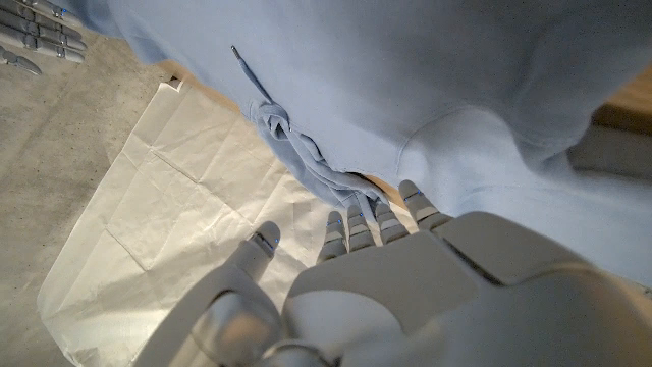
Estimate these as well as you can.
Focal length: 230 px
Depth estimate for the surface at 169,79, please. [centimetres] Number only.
87.5
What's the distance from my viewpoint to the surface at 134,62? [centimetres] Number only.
80.5
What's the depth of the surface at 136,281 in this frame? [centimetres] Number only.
70.4
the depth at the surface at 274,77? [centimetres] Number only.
26.9
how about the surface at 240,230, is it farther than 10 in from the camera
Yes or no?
Yes.
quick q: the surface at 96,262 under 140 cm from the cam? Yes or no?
Yes.
